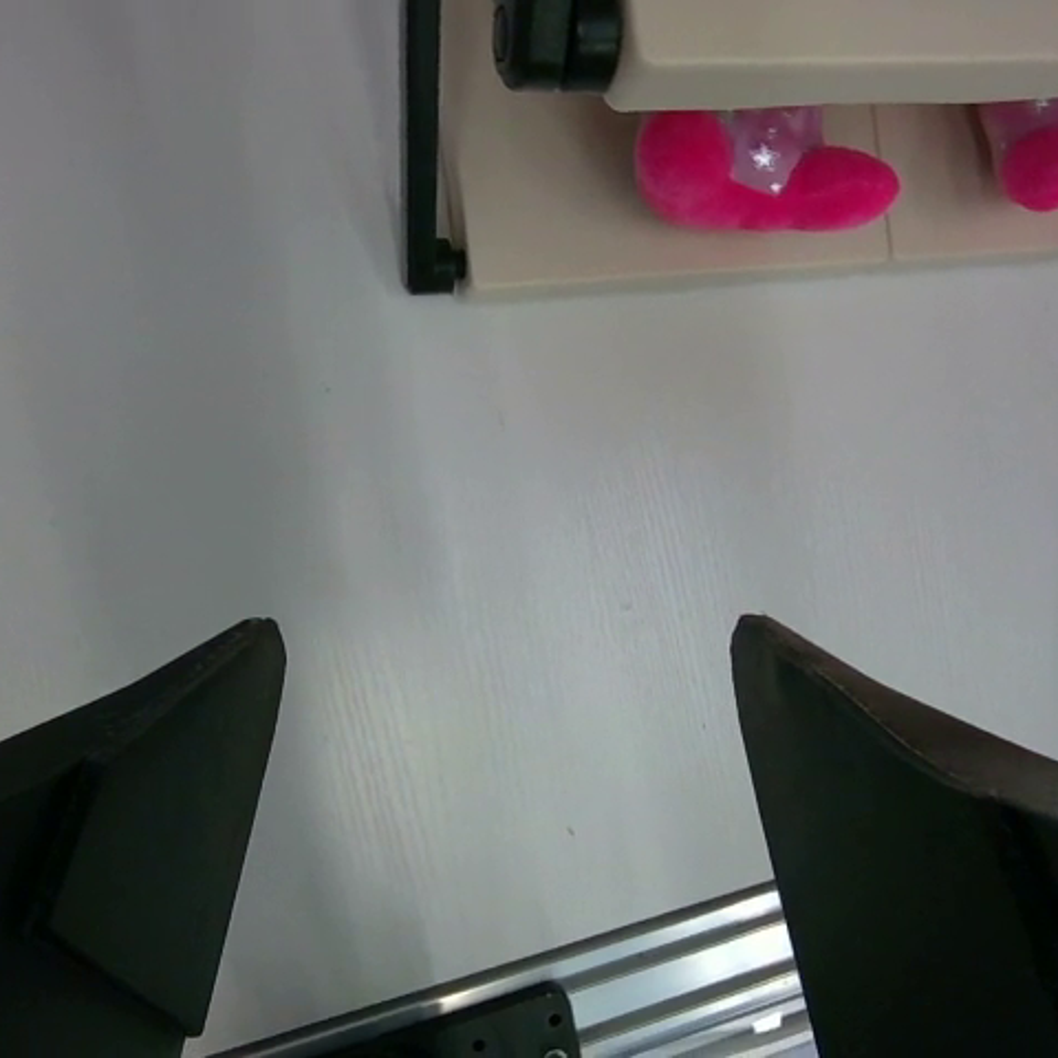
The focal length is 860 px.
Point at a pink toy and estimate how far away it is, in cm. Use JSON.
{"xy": [735, 170], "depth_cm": 37.2}
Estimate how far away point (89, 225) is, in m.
0.391
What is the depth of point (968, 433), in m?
0.497
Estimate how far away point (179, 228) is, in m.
0.400
